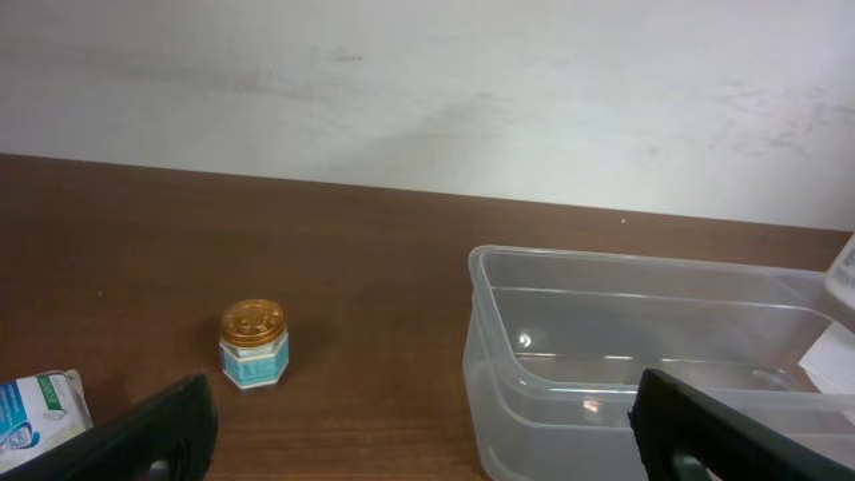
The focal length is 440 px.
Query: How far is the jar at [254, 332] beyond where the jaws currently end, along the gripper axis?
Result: 151 mm.
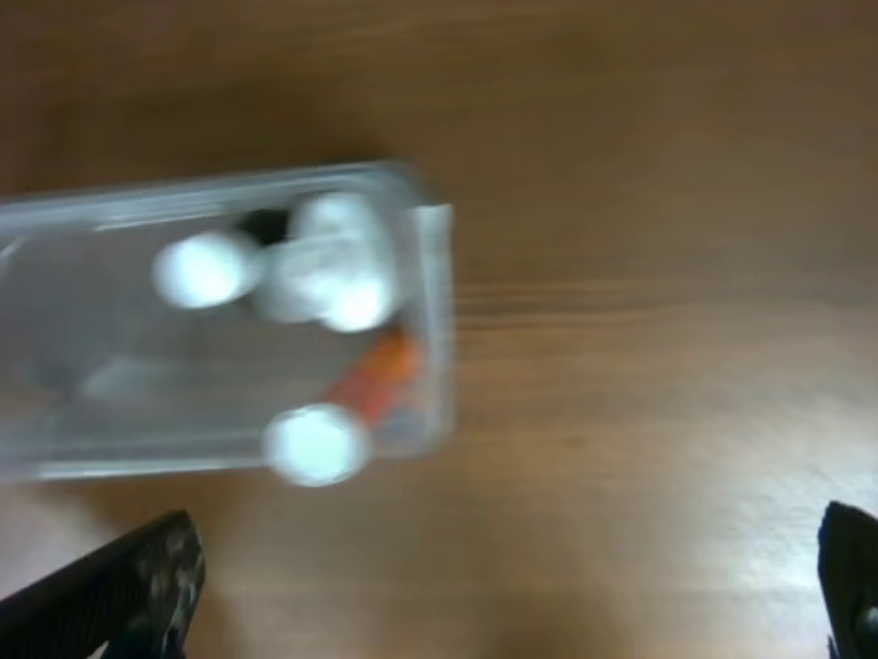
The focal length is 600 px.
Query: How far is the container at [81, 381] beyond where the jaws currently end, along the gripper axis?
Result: 273 mm.
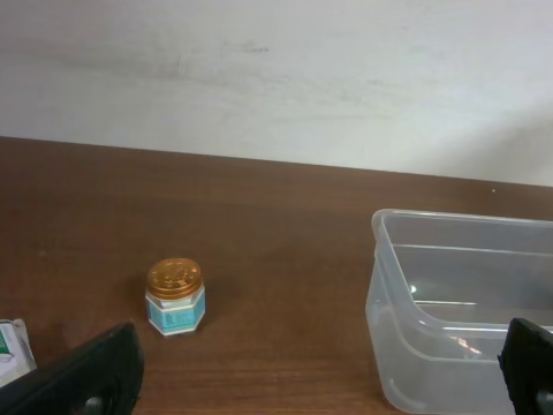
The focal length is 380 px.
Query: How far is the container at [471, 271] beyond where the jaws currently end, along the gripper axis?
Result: 218 mm.
